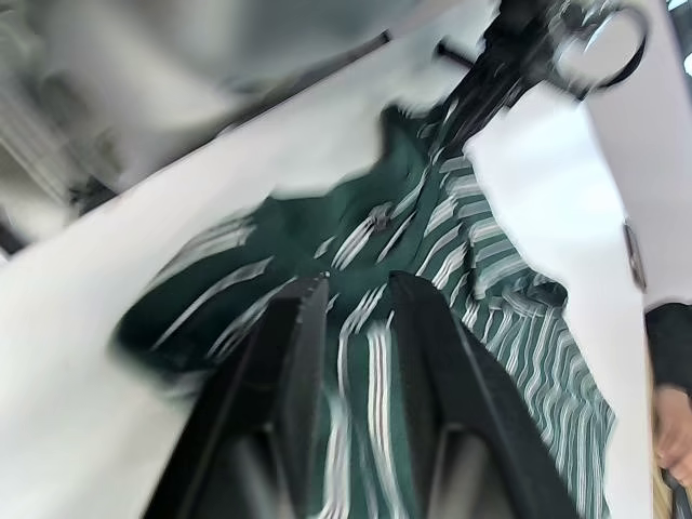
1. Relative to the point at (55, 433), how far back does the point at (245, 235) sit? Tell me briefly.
Estimated 4.9 cm.
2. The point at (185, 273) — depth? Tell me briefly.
That's 13.7 cm.
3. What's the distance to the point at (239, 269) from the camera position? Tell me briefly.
It's about 14.8 cm away.
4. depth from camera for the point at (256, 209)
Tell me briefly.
The point at (256, 209) sits about 16.5 cm away.
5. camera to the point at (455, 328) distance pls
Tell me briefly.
Around 6.9 cm.
